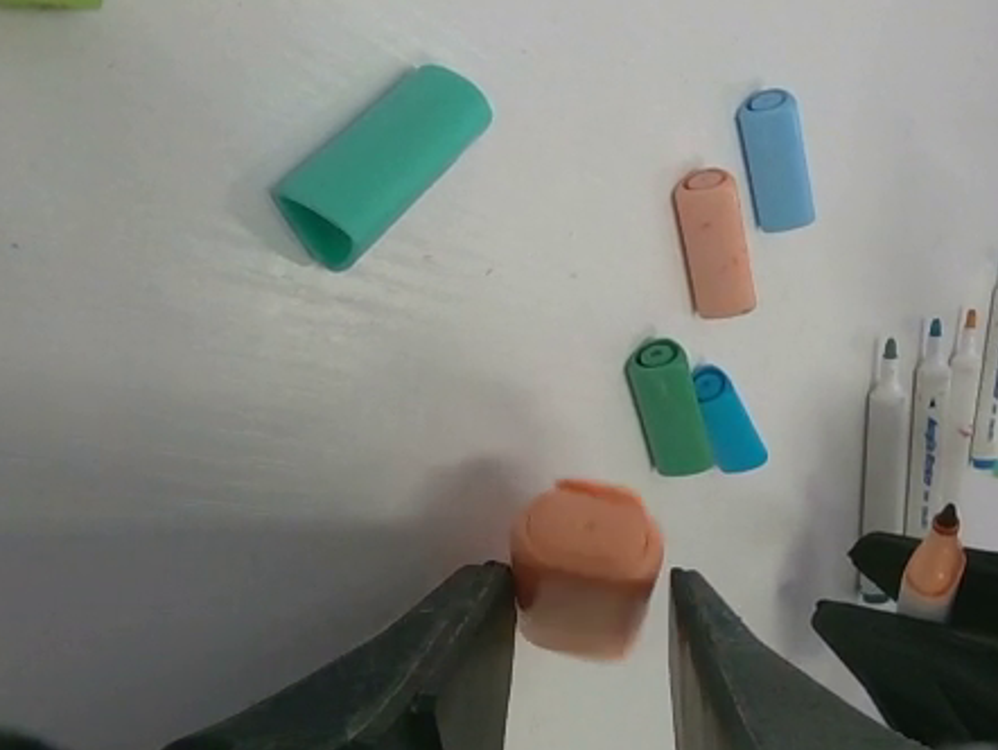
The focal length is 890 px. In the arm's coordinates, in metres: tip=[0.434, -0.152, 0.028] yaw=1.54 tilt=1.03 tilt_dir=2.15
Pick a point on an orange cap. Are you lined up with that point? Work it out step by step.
Orange cap: at (588, 547)
Spot straight below the gripper: (587, 583)
Gap right in the image ≈ -0.003 m
Gap up in the image ≈ 0.008 m
Image right, in the arm's axes = (cos(yaw), sin(yaw)) = (cos(1.54), sin(1.54)) = (0.031, 1.000)
Image up, in the arm's axes = (-sin(yaw), cos(yaw)) = (-1.000, 0.031)
Move = gap right · image right + gap up · image up = -0.003 · (0.031, 1.000) + 0.008 · (-1.000, 0.031) = (-0.008, -0.003) m
New position = tip + move = (0.434, -0.152) + (-0.008, -0.003) = (0.426, -0.155) m
Length of the move = √((-0.008)² + (-0.003)²) = 0.009 m
Lined up (within 0.02 m)? 0.009 < 0.02, so yes
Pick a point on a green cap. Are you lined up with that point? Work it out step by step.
Green cap: at (658, 371)
Spot straight below the gripper: (587, 583)
Gap right in the image ≈ 0.041 m
Gap up in the image ≈ 0.025 m
Image right, in the arm's axes = (cos(yaw), sin(yaw)) = (cos(1.54), sin(1.54)) = (0.031, 1.000)
Image up, in the arm's axes = (-sin(yaw), cos(yaw)) = (-1.000, 0.031)
Move = gap right · image right + gap up · image up = 0.041 · (0.031, 1.000) + 0.025 · (-1.000, 0.031) = (-0.024, 0.042) m
New position = tip + move = (0.434, -0.152) + (-0.024, 0.042) = (0.410, -0.110) m
Length of the move = √((-0.024)² + 0.042²) = 0.048 m
Lined up (within 0.02 m)? 0.048 ≥ 0.02, so no
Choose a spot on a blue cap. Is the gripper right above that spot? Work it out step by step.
Blue cap: at (737, 446)
Spot straight below the gripper: (587, 583)
Gap right in the image ≈ 0.075 m
Gap up in the image ≈ 0.001 m
Image right, in the arm's axes = (cos(yaw), sin(yaw)) = (cos(1.54), sin(1.54)) = (0.031, 1.000)
Image up, in the arm's axes = (-sin(yaw), cos(yaw)) = (-1.000, 0.031)
Move = gap right · image right + gap up · image up = 0.075 · (0.031, 1.000) + 0.001 · (-1.000, 0.031) = (0.001, 0.075) m
New position = tip + move = (0.434, -0.152) + (0.001, 0.075) = (0.435, -0.077) m
Length of the move = √(0.001² + 0.075²) = 0.075 m
Lined up (within 0.02 m)? 0.075 ≥ 0.02, so no
